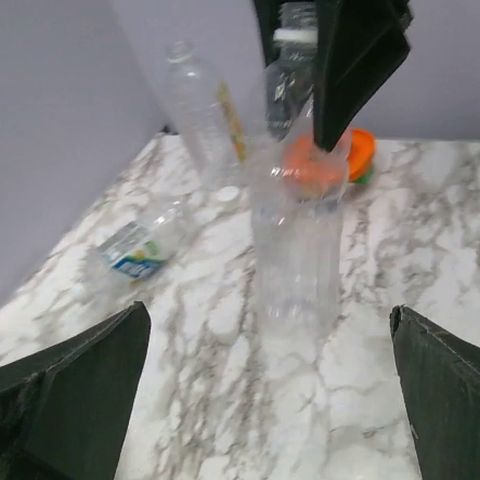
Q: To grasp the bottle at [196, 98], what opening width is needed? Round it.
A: ~4 in
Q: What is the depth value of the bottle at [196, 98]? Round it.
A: ~24 in
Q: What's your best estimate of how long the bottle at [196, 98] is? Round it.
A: ~9 in
